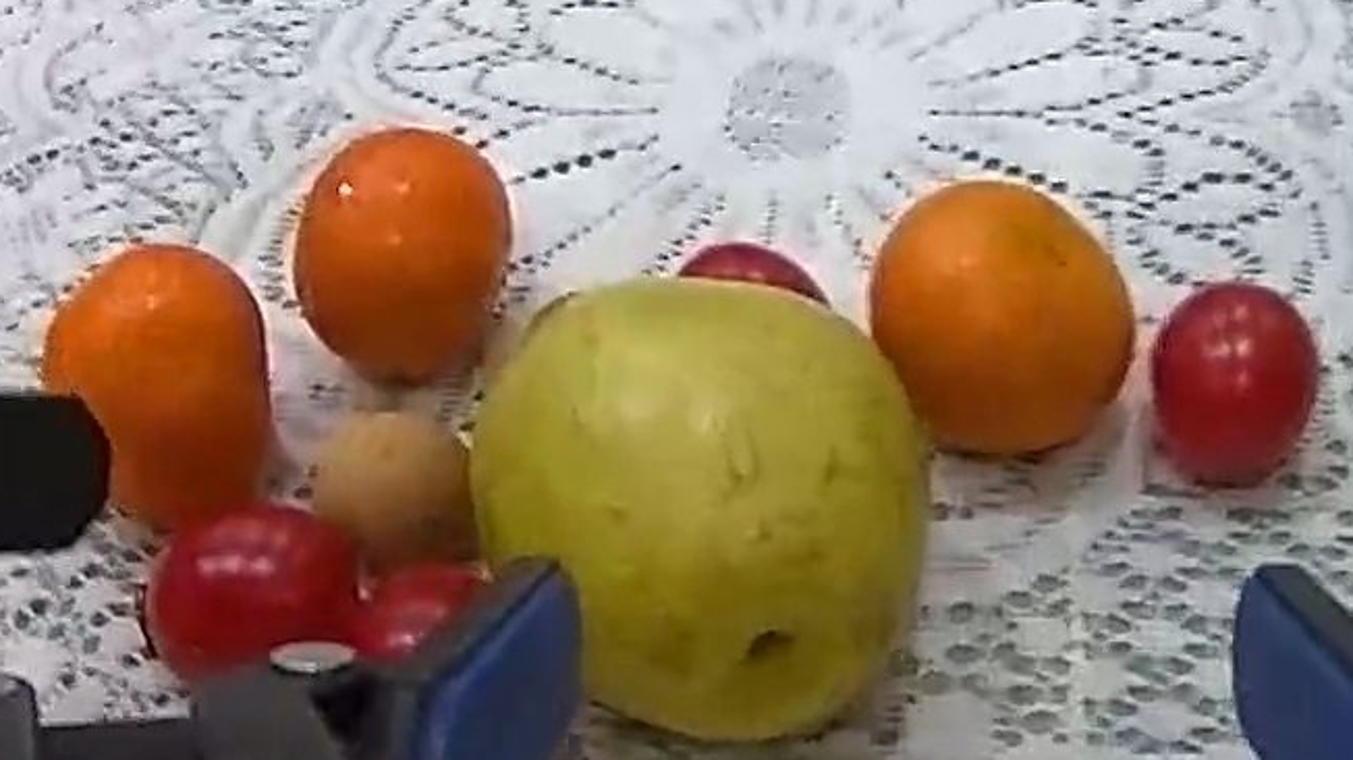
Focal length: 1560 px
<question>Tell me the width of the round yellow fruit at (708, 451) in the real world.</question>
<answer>6.0 centimetres</answer>
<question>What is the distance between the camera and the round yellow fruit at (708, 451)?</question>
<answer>19.1 centimetres</answer>
